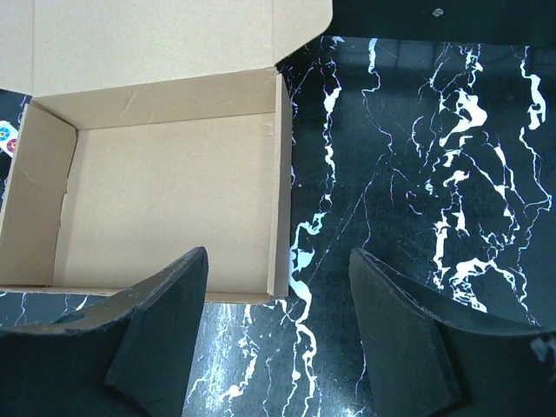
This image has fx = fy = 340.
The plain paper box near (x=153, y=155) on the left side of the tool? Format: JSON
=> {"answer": true}
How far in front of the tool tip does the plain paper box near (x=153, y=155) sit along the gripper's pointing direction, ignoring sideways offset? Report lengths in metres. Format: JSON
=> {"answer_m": 0.198}
